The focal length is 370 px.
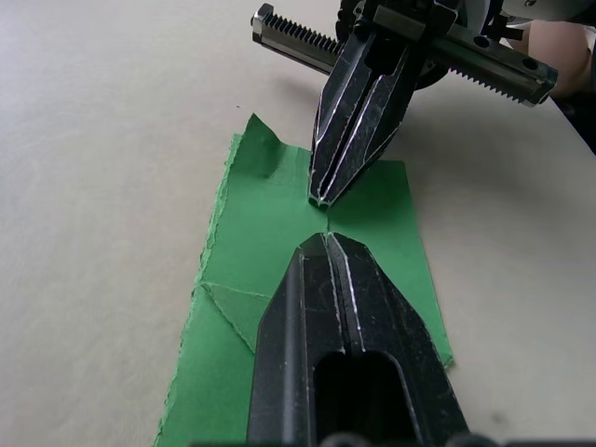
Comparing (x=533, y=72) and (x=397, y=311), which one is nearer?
(x=397, y=311)

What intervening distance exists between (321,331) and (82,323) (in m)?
0.07

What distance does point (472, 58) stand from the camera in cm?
13.5

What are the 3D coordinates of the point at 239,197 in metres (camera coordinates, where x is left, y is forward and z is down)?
(0.019, 0.120, -0.008)

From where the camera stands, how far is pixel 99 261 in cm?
10.2

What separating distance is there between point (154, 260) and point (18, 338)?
0.04 metres

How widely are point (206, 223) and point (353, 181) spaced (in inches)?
1.99

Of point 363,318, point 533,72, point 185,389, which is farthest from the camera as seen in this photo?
point 533,72

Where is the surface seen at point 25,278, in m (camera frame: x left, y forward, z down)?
(0.071, 0.095, 0.015)

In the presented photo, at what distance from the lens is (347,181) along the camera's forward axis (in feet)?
0.41

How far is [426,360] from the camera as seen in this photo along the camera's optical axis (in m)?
0.06

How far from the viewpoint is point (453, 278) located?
12.1 cm

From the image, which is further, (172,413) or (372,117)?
(372,117)

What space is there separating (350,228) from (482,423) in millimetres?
65

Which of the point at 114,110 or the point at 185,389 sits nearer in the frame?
the point at 185,389

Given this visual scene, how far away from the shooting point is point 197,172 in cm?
12.6

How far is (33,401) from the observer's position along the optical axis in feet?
0.26

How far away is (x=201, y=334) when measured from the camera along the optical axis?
91mm

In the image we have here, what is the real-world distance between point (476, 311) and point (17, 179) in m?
0.15

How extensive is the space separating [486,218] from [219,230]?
0.10 metres

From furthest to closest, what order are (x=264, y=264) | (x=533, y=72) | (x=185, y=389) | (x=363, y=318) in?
(x=533, y=72), (x=264, y=264), (x=185, y=389), (x=363, y=318)

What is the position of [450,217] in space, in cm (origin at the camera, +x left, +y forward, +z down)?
(-5.8, 14.0, -0.2)

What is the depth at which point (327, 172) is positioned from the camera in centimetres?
12.6
